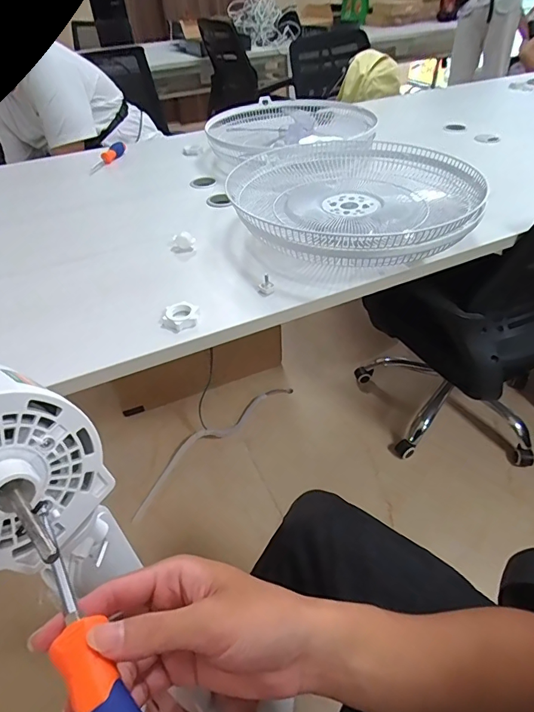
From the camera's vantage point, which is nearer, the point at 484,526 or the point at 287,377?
the point at 484,526

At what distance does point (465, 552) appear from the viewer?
1.176 metres

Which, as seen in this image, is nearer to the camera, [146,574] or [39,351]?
[146,574]

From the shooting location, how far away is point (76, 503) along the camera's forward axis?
29.9 centimetres

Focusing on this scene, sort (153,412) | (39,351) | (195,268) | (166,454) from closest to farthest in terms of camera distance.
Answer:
(39,351), (195,268), (166,454), (153,412)

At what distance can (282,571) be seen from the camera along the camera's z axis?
609 millimetres

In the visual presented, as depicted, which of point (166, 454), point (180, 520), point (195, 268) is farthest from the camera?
point (166, 454)

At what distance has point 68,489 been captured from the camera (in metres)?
0.293

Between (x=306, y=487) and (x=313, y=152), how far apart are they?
0.928 m

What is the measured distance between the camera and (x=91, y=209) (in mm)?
963

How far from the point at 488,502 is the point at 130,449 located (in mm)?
1143

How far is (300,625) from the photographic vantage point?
23.5cm

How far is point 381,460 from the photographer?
1.367m

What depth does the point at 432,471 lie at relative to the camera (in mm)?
1320

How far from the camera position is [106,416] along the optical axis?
4.962 feet

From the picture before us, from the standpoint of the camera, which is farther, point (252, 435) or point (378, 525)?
point (252, 435)

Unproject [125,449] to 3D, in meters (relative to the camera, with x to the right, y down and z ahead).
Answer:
(-0.479, 0.317, 1.449)

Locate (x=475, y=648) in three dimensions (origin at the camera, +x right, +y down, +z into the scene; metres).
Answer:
(0.140, 0.197, 0.287)

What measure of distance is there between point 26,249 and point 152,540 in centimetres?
80.1

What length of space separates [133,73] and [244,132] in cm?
100.4

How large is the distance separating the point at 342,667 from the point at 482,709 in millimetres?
116

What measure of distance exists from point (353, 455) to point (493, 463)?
1.410 ft

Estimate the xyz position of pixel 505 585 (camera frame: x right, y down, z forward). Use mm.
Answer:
(282, 271, 504)
